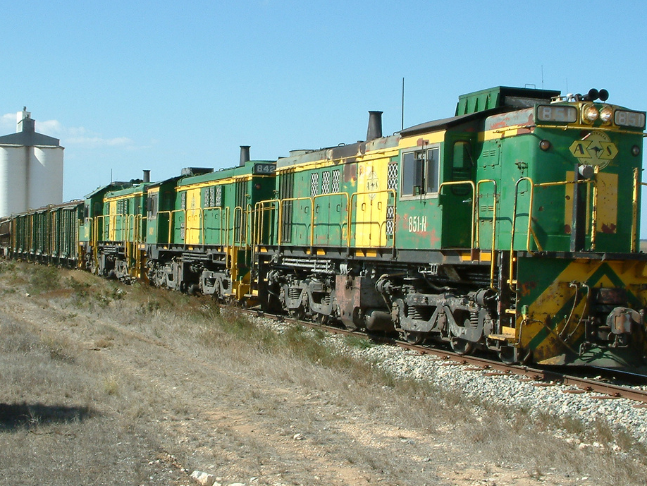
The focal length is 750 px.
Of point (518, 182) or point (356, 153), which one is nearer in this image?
point (518, 182)

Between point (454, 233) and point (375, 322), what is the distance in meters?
2.83

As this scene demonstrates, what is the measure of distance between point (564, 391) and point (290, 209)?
933cm

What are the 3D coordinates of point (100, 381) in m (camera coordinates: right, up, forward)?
(-3.09, -1.91, 10.28)

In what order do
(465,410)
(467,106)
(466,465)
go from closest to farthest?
(466,465) < (465,410) < (467,106)

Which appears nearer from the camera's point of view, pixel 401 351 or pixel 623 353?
pixel 623 353

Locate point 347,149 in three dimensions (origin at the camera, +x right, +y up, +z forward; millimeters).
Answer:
(465, 1834, 14717)

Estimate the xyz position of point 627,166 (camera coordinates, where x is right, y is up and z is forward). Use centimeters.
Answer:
(441, 110, 1086)

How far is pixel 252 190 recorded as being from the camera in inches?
743

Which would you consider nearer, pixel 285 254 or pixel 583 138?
pixel 583 138

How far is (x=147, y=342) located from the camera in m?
14.5

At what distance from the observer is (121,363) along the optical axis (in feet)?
40.0

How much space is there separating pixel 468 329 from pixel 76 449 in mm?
6260

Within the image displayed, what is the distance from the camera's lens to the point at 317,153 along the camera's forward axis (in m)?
16.1

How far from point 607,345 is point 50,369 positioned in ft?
26.0

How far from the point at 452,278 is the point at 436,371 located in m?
1.59

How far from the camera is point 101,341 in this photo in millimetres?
14459

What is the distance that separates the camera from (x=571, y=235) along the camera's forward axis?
1051cm

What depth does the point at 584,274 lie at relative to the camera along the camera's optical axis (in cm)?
1031

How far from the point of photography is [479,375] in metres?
10.4

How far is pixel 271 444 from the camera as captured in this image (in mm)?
7545

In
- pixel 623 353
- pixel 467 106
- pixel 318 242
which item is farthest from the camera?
pixel 318 242

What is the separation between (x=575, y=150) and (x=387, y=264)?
419cm
